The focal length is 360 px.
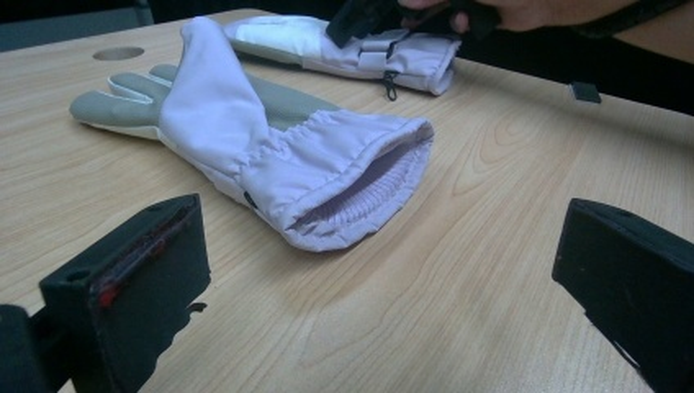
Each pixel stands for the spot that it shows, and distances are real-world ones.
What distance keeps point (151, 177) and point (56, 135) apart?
0.10 meters

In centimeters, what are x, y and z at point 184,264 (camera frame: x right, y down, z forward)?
(-3.6, 1.5, 7.8)

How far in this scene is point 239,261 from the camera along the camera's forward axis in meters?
0.16

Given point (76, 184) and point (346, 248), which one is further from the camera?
point (76, 184)

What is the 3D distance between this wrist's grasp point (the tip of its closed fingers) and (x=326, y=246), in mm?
54

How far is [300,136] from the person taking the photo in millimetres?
188

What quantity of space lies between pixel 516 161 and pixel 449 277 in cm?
12.1

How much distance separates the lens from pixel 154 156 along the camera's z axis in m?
0.23

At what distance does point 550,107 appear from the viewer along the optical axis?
309mm

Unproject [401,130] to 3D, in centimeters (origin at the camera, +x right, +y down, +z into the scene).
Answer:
(2.8, -3.4, 18.2)

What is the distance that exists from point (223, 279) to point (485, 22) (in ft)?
0.98

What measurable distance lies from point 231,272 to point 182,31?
17.4 centimetres

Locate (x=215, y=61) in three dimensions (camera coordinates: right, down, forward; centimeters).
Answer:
(-8.2, -8.4, 22.0)

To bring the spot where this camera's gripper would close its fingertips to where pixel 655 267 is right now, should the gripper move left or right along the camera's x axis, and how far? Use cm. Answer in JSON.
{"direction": "right", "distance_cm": 4.6}

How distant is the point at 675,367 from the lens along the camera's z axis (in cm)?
6.2

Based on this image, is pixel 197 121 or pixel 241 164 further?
pixel 197 121

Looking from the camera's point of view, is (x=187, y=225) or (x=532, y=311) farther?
(x=532, y=311)

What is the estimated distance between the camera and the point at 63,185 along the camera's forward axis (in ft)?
0.66

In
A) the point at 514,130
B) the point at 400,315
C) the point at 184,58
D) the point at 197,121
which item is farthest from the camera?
the point at 514,130

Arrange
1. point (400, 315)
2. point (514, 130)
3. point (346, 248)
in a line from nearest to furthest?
point (400, 315), point (346, 248), point (514, 130)

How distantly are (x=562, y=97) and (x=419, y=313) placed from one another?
284 mm

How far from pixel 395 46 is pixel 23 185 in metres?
0.29

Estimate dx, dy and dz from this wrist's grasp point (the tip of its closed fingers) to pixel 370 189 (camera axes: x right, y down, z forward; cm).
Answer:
(0.3, -1.1, 7.1)

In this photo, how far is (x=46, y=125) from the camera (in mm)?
256

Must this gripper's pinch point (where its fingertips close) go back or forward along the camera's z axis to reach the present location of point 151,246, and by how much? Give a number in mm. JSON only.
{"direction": "back", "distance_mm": 46}

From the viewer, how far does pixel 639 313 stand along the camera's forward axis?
6.7 cm

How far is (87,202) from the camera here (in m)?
0.19
